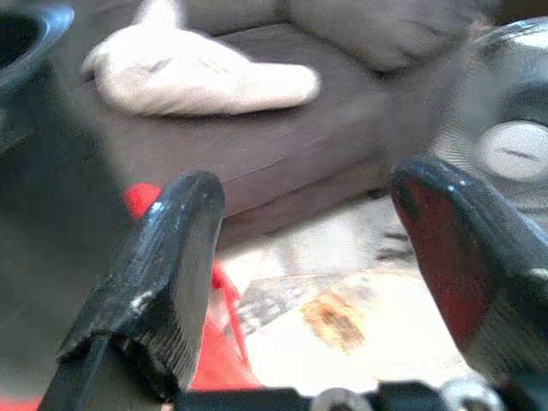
<question>Tell me the distance between the camera and the point at (332, 265). Give it in m.</question>
<answer>0.83 meters</answer>
<question>which is deeper the point at (417, 248) or the point at (107, 57)</question>
<answer>the point at (107, 57)</answer>
<question>which of the point at (122, 39) and the point at (148, 289) does the camera see from farther away</question>
<answer>the point at (122, 39)</answer>
<question>Find the distance between the point at (285, 365) and the camera. Give it in m.</question>
<answer>0.67 meters</answer>
<question>Is it more than 0.27 meters from the camera to the point at (159, 110)?</question>
<answer>yes</answer>
<question>how far between the point at (159, 110) and the point at (417, 248)
Give it in m.</question>
<answer>0.64 meters</answer>
